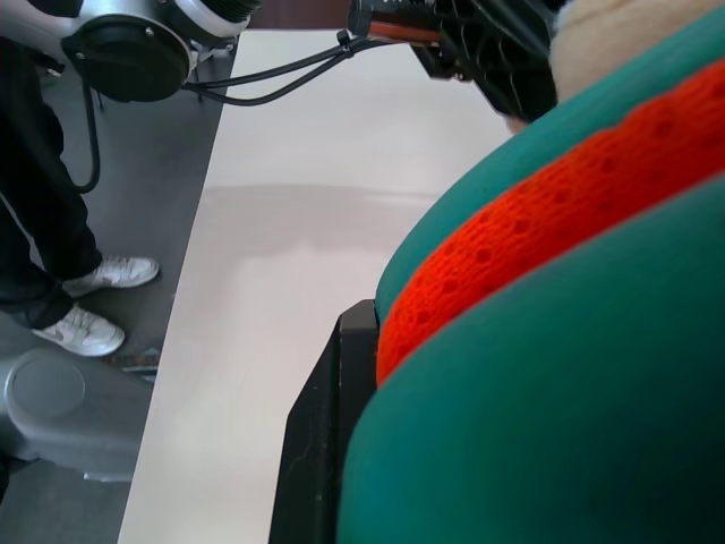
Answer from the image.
[request] I'd like the distance from the camera to the point at x=674, y=84. [cm] Leave out the unit.
[reply] 5.8
[request] I'd like the distance from the camera to the point at x=54, y=436. [cm] Leave out the unit.
[reply] 34.0
[request] I'd like the distance from the camera to the point at x=126, y=280. [cm] Leave out the unit.
[reply] 106.8
[request] I'd like the distance from the camera to the point at x=442, y=465. [cm] Leave out the unit.
[reply] 6.3
[request] I'd like the distance from the camera to the point at x=588, y=443. [cm] Leave out the unit.
[reply] 5.8
[request] I'd like the distance from the camera to the point at x=650, y=219. [cm] Leave out the unit.
[reply] 6.0
[request] What is the Euclidean distance between the point at x=54, y=436 and the point at x=674, y=84, in cm? Leave out the unit.
[reply] 42.2
[request] does the point at x=351, y=331 exceed 10 centimetres in distance from the camera
Return a boolean.
[reply] false
